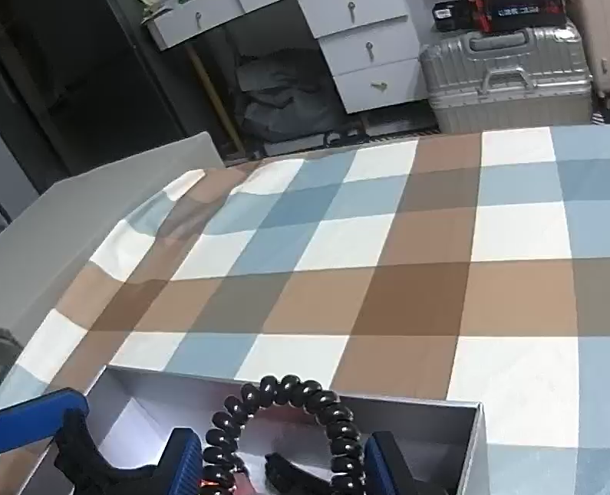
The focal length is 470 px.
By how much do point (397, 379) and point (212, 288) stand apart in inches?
7.35

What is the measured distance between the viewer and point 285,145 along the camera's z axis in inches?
75.09

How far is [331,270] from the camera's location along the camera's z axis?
0.328 meters

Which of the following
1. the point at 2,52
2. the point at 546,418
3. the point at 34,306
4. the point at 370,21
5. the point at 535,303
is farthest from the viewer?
the point at 2,52

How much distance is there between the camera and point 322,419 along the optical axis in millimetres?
124

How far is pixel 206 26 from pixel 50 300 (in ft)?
4.906

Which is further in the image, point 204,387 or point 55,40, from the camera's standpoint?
point 55,40

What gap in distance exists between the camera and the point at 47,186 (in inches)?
99.88

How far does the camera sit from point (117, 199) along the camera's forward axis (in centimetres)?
52.1

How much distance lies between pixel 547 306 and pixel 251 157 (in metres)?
1.868

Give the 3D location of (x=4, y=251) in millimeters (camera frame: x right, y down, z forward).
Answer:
(-434, -9, 590)

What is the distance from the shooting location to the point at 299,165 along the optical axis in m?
0.501

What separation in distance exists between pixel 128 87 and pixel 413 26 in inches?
46.41

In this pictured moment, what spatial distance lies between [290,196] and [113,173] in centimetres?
33.0

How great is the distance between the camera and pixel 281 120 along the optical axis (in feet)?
6.083

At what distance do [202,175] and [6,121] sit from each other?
2468mm

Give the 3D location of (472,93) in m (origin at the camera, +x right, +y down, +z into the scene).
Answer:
(0.460, -0.440, 1.211)

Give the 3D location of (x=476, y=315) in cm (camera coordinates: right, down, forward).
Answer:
(9.3, 3.5, 24.4)

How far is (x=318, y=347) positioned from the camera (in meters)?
0.269

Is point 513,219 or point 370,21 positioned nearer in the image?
point 513,219

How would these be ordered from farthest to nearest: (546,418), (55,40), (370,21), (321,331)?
(55,40) > (370,21) > (321,331) > (546,418)

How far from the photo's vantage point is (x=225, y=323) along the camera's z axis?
12.68 inches

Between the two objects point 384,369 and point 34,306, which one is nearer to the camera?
point 384,369
